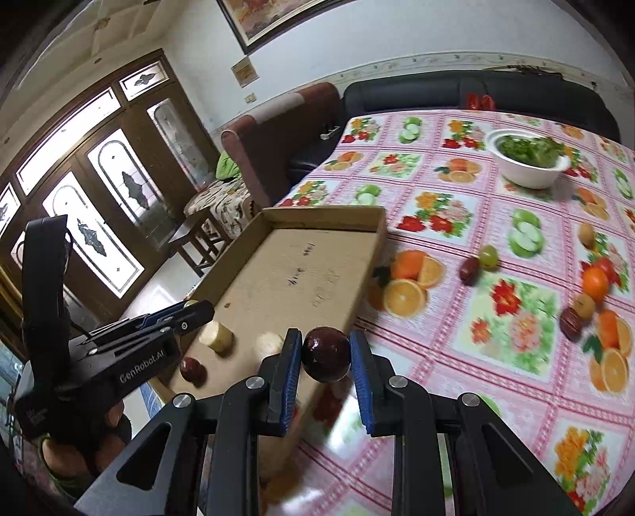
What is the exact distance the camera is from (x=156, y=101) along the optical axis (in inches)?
76.33

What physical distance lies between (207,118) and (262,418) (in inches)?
141.64

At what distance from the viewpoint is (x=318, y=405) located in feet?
0.610

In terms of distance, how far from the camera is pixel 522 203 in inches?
9.50

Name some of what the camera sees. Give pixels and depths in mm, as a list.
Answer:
- green grape (487, 256): 205 mm
- dark red plum (326, 353): 114 mm
- small dark red fruit (191, 368): 222 mm

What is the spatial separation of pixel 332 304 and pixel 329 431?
127mm

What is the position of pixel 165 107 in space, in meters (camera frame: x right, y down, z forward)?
(-2.020, -2.114, 2.072)

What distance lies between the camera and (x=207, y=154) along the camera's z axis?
2783mm

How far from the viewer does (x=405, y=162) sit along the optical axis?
1.329 feet

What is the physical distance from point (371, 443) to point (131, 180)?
3208 mm

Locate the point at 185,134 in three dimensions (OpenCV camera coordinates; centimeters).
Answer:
(-181.1, -181.5, 244.4)

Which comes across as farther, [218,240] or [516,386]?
[218,240]

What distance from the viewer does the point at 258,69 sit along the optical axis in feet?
5.466

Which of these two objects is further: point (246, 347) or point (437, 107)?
point (437, 107)

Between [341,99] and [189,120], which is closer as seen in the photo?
[341,99]

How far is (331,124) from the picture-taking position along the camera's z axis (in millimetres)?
1531

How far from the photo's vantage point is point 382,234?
26.7cm

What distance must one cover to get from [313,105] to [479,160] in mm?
1461
